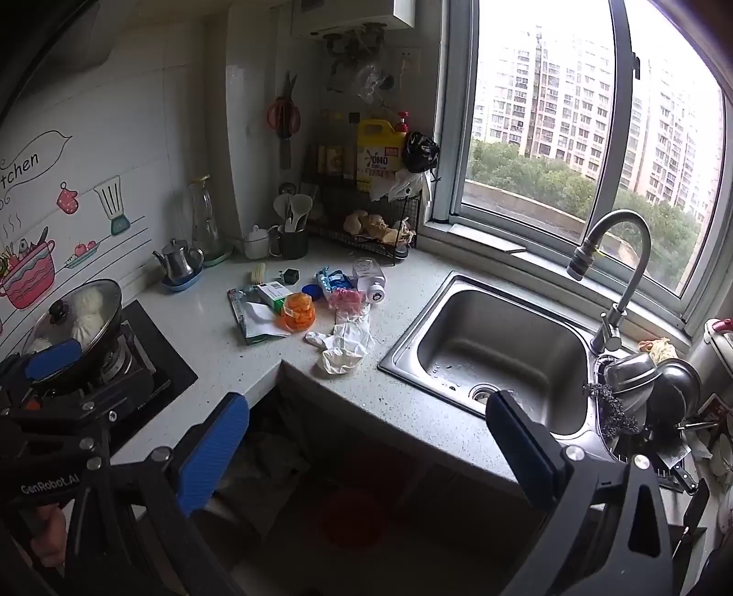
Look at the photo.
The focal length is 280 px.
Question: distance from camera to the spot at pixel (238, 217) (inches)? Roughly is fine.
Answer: I'd estimate 27in.

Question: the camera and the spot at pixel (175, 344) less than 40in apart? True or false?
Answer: true

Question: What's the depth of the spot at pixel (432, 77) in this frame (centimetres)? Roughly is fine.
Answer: The depth is 50cm.

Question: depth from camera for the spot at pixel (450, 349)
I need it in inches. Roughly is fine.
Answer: I'd say 28in.

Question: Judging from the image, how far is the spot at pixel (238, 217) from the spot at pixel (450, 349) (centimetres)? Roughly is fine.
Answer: Roughly 68cm in a straight line.

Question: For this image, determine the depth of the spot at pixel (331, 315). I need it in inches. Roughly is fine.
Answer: Close to 22in.

